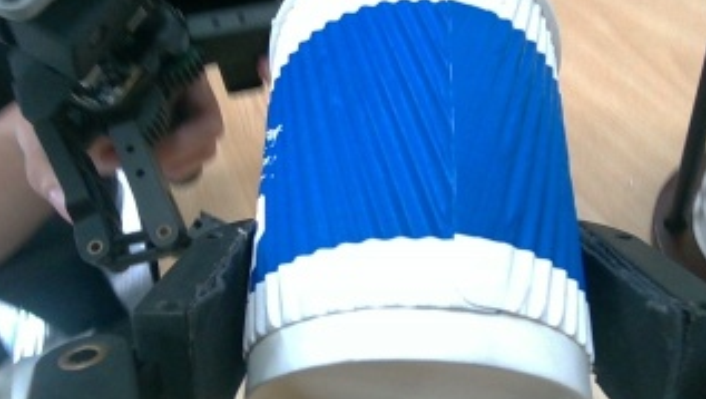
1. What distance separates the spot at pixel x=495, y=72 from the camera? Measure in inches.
3.3 in
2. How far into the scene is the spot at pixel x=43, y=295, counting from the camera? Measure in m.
0.413 m
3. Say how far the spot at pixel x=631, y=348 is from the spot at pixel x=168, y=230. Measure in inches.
5.5 in
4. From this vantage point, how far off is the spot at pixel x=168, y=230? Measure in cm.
16.6 cm
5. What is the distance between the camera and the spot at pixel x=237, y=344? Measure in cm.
8.3 cm
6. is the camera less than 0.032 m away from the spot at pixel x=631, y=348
no
